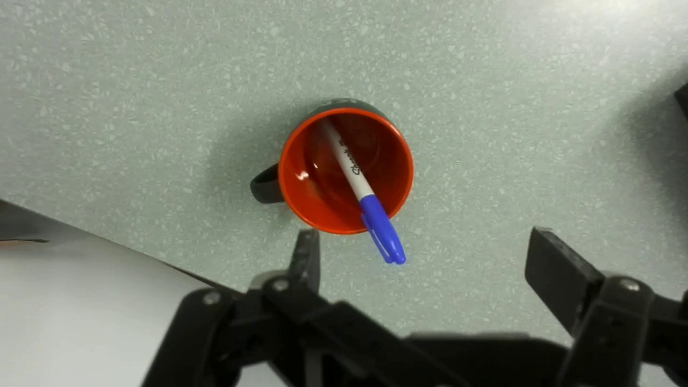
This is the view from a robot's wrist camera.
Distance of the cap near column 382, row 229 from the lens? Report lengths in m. 0.255 meters.
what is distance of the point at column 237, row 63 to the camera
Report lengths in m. 0.312 meters.
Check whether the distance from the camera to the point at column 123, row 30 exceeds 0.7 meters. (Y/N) N.
